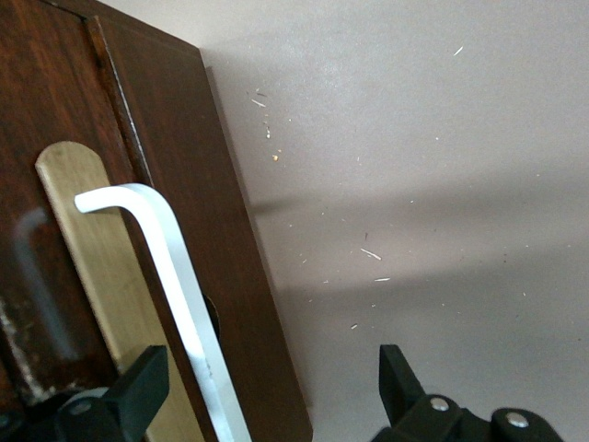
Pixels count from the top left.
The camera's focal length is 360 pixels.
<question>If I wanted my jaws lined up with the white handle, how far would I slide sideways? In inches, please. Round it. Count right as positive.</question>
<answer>-2</answer>
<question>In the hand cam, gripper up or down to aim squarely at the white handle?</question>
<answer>up</answer>
